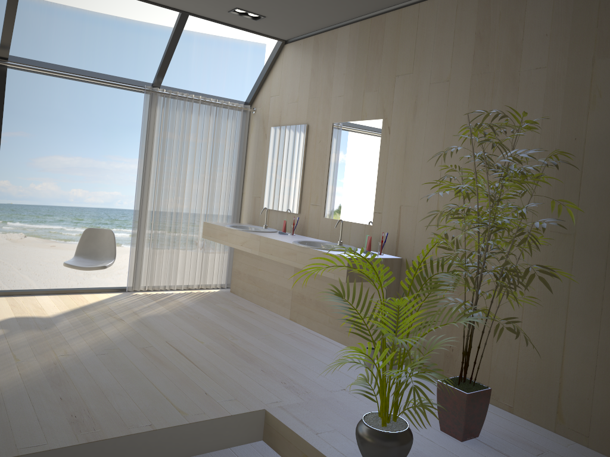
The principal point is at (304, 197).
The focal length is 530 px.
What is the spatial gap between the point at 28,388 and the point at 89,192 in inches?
499

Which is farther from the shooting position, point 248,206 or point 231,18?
point 248,206

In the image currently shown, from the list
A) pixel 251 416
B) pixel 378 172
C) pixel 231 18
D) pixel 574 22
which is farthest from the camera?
pixel 231 18

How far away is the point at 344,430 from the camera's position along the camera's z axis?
2.72 metres

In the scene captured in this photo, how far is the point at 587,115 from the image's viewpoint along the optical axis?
2.92m

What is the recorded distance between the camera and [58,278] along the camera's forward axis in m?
14.4

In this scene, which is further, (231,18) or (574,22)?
(231,18)

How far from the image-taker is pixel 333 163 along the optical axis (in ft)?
15.6

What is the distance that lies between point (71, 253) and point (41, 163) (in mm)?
2568

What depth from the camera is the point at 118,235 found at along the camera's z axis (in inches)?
591

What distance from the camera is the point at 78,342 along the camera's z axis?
370cm

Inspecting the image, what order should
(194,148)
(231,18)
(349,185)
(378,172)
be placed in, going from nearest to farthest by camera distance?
1. (378,172)
2. (349,185)
3. (231,18)
4. (194,148)

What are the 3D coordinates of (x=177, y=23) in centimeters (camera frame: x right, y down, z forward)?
(-120, -163, 496)

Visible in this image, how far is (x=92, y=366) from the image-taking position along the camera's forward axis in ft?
10.7

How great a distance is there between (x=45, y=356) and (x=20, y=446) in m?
1.18

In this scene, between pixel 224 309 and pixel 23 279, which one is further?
pixel 23 279

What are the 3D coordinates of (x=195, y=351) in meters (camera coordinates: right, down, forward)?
(-0.77, 1.10, 3.73)

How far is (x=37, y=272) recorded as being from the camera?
14.2 meters

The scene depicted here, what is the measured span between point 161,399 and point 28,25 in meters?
13.8

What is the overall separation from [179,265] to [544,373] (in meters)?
3.77

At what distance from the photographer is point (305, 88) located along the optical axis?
5180mm

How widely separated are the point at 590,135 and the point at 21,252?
47.4 feet

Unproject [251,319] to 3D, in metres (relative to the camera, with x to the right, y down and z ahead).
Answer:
(-0.49, 1.11, 4.78)
